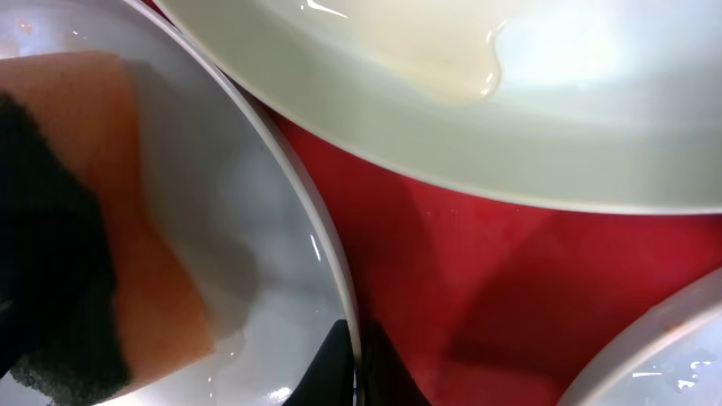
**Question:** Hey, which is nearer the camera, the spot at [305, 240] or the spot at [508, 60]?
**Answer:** The spot at [508, 60] is the nearer one.

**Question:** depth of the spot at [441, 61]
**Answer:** Close to 6.8 cm.

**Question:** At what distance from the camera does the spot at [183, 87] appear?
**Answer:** It's roughly 8.5 cm from the lens.

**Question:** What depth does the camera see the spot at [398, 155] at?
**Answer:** The spot at [398, 155] sits about 7.0 cm away.

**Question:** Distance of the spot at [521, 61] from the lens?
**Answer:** Close to 6.4 cm.

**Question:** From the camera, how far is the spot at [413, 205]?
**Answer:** Somewhere near 8.3 cm.

